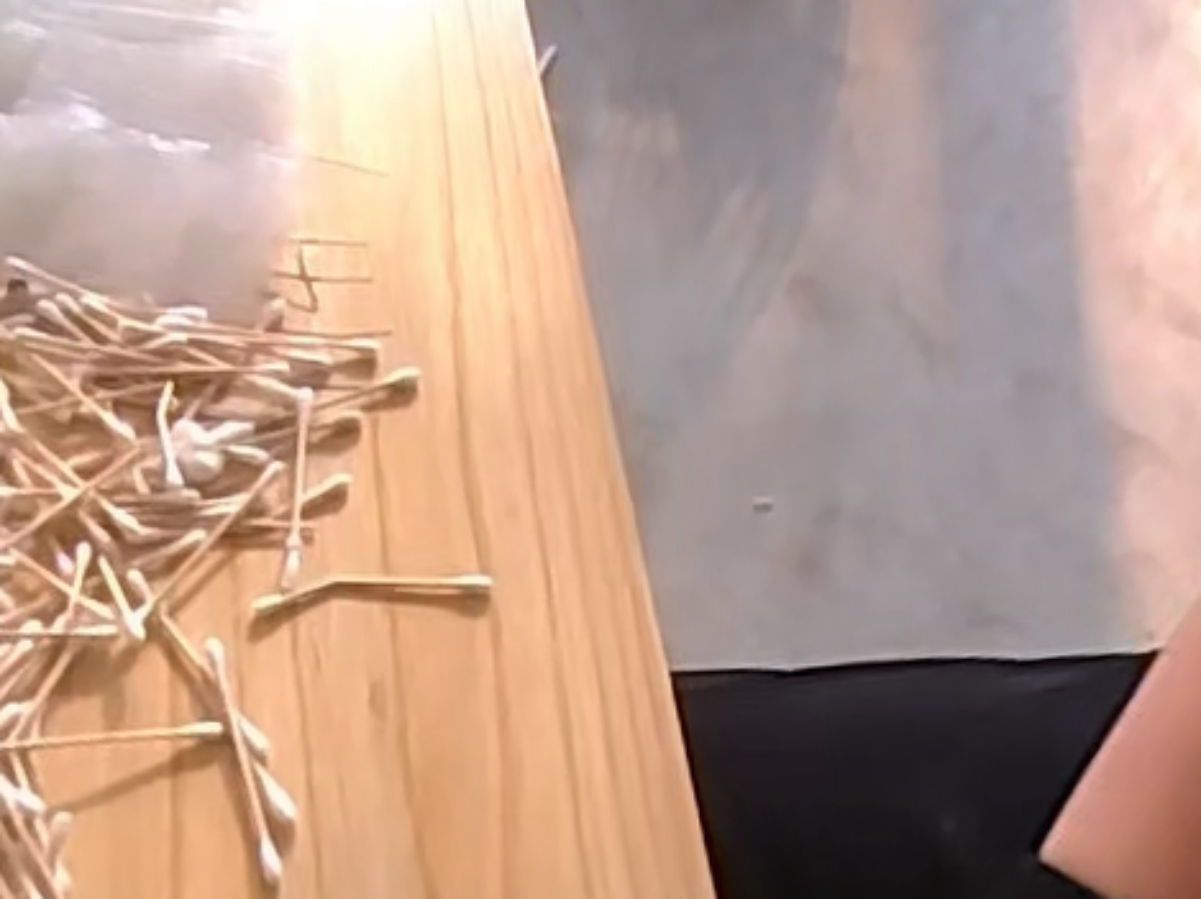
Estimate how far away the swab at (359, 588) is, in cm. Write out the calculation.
Edge pixels: (256, 599), (494, 585)
True span ≈ 7.1 cm
Apparent span = √((494 - 256)² + (599 - 585)²) = 238 px
Focal length ≈ 1590 px
Distance from the camera = focal length × true span / apparent span = 1590 × 7.1 / 238 = 47.4 cm
